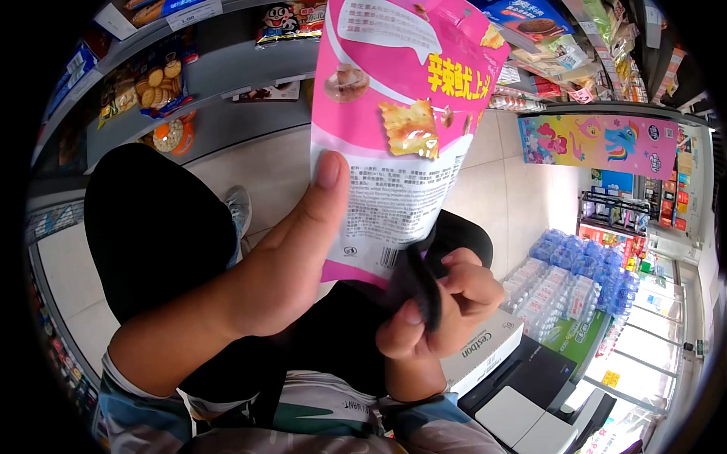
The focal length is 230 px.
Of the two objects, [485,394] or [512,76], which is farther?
[485,394]

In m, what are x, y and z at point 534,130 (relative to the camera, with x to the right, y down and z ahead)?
(0.981, -0.621, 1.147)

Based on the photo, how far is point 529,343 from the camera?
3.320 feet

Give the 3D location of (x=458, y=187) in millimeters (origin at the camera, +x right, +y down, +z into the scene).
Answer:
(359, -186, 1019)

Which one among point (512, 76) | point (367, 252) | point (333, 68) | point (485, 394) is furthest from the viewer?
point (485, 394)

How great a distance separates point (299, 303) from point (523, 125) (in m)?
1.640

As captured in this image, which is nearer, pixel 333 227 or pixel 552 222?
pixel 333 227

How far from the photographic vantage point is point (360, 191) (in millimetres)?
119

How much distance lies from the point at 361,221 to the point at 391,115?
6.3 cm

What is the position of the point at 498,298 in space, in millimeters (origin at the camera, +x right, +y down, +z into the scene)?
(86, 52, 148)

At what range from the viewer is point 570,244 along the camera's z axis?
1423 millimetres

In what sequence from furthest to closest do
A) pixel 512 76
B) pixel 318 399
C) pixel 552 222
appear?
pixel 552 222
pixel 512 76
pixel 318 399

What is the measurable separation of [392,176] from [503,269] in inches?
61.37

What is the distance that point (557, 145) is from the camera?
3.391 ft

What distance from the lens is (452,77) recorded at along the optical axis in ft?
0.330

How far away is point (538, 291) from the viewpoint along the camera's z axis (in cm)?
119.5

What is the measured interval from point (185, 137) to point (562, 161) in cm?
174.2

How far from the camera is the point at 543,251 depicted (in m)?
1.510

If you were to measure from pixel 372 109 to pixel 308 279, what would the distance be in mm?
83

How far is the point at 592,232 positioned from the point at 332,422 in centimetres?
362.9

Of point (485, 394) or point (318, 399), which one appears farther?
point (485, 394)

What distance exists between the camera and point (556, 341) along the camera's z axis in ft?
3.430

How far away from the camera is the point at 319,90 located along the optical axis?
0.080 meters
